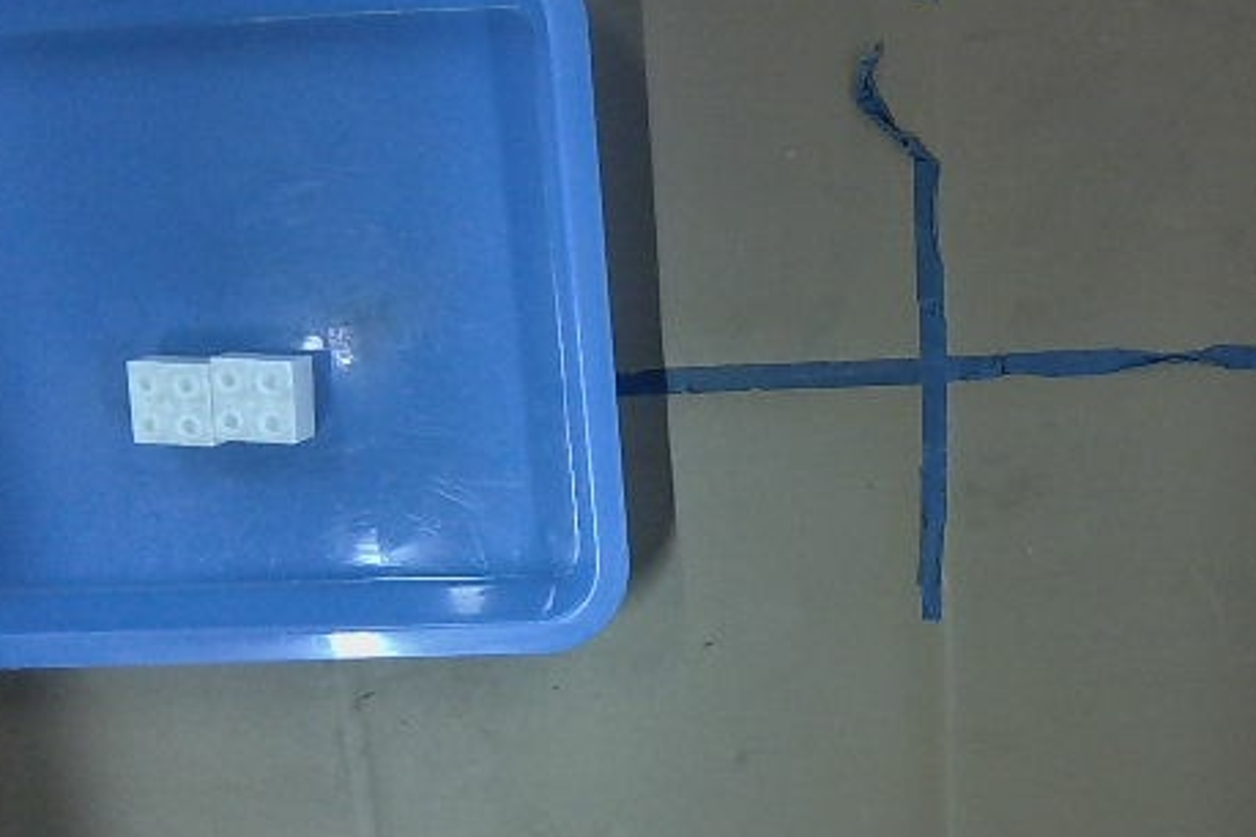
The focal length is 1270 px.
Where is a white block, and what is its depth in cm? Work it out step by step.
Pixel: (168, 387)
Opposite edges: (171, 359), (171, 444)
Apparent span = 444 - 359 = 85 px
Real span ≈ 3.3 cm
Distance = focal length × real span / apparent span = 1270 × 3.3 / 85 = 49.3 cm
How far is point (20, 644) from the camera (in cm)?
50.8
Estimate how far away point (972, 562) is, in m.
0.513
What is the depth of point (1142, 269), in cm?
48.1
